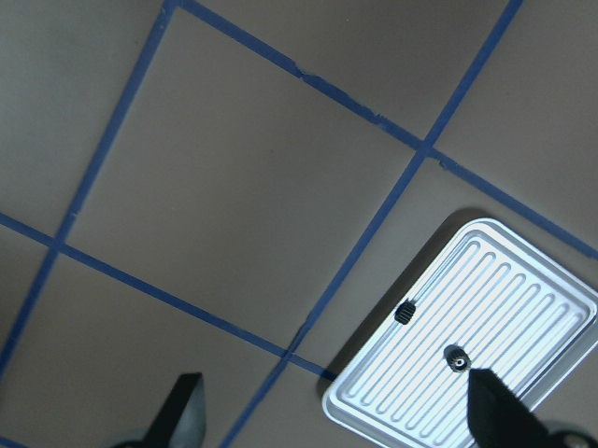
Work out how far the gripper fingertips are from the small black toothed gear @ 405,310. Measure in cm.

26.3

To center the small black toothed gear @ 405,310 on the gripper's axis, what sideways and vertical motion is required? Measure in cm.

right: 8.6 / down: 4.6

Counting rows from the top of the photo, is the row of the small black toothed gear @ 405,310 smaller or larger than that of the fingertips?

smaller

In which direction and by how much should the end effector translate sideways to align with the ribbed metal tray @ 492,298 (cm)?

right: 17.2

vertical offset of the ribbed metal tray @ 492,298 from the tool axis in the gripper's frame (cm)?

down: 3.7

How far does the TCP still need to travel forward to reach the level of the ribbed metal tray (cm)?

25.4

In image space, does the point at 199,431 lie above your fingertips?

no

